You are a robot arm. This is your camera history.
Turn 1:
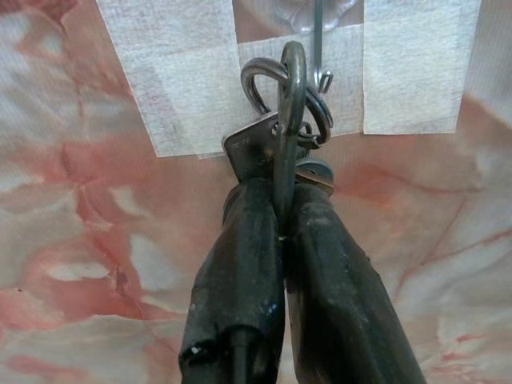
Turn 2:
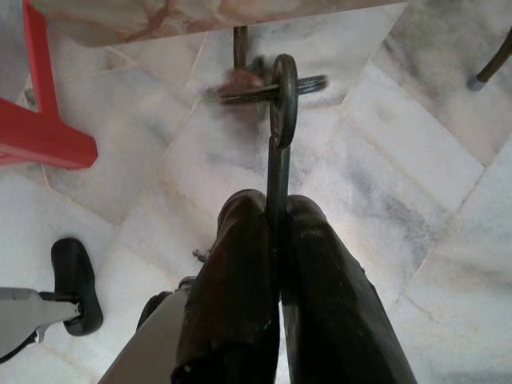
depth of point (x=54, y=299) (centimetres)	57.1
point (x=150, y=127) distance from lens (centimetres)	68.1
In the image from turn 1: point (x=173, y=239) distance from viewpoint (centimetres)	14.6
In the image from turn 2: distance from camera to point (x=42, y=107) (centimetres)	55.6
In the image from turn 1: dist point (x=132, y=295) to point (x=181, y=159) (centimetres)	8.8
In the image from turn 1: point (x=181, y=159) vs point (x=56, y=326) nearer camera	point (x=181, y=159)
